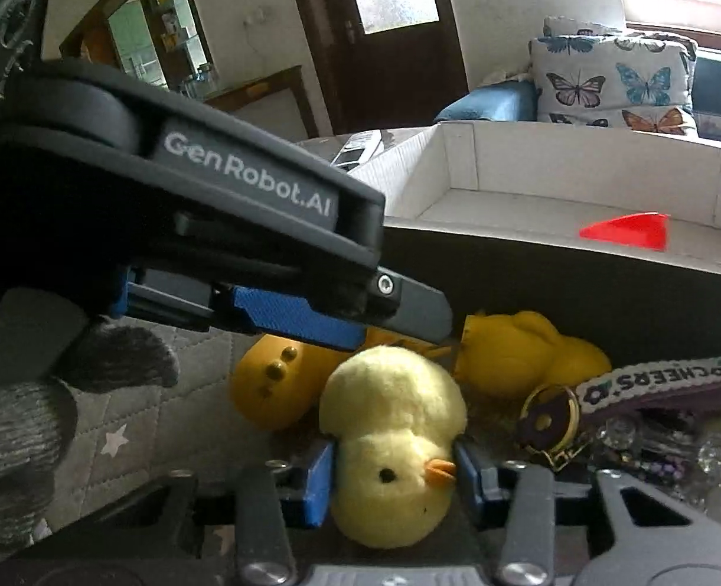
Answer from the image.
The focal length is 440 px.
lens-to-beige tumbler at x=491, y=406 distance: Not in frame
3D distance between the surface at x=514, y=514 and the surface at x=544, y=359: 11.0 cm
measured depth of the white-lined cardboard box at x=602, y=291: 16.4 cm
camera depth of the plush yellow chick: 12.2 cm
